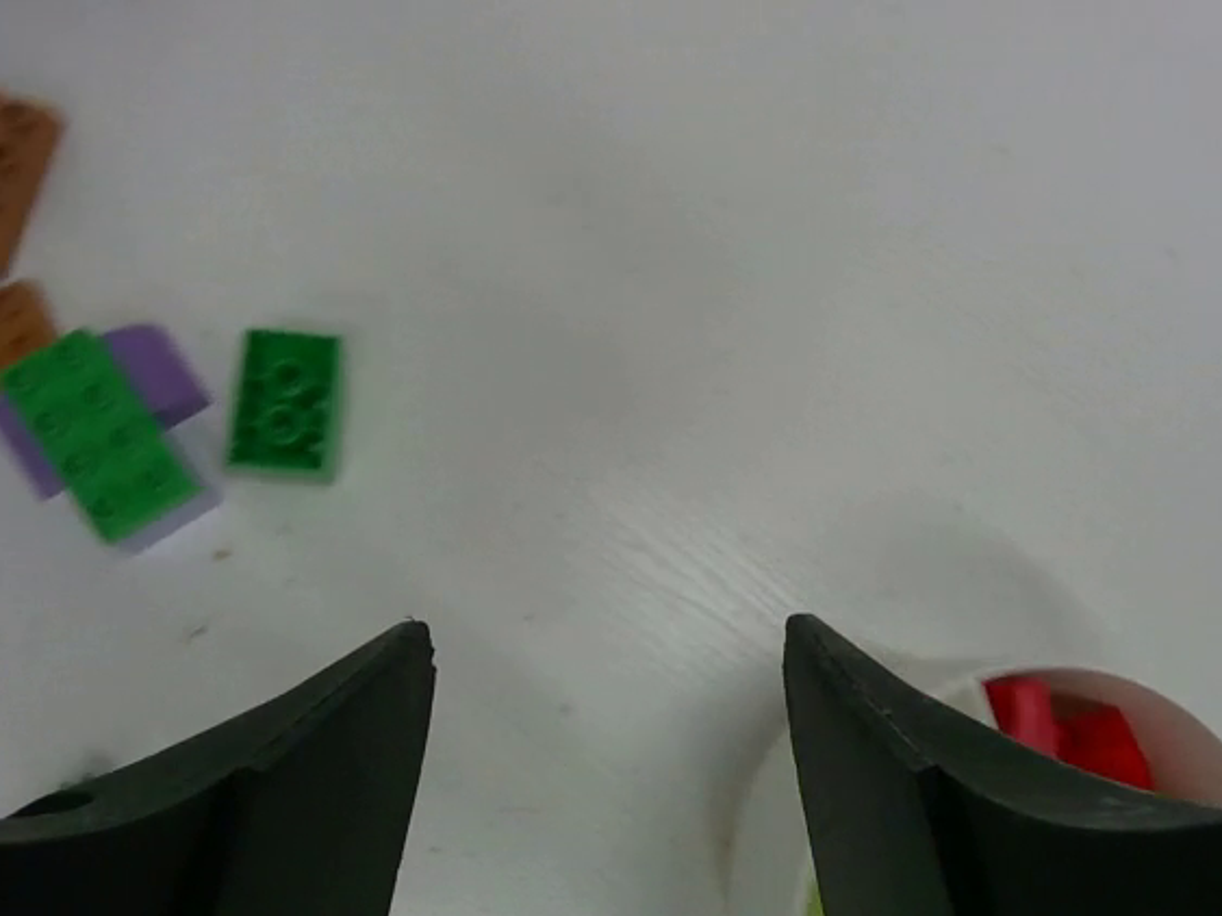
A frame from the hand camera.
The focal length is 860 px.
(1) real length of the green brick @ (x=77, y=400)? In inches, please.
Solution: Roughly 2.5 in
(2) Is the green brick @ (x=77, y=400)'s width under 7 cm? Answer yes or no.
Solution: Yes
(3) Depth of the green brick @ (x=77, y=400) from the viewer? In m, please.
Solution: Roughly 0.265 m
